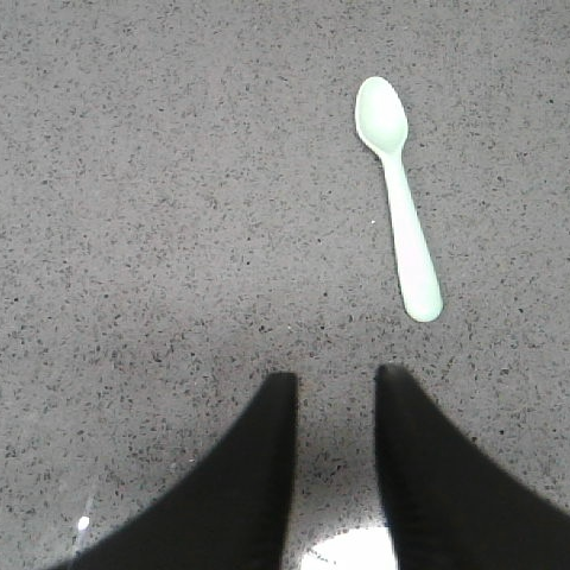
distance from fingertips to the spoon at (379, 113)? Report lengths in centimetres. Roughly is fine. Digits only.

28

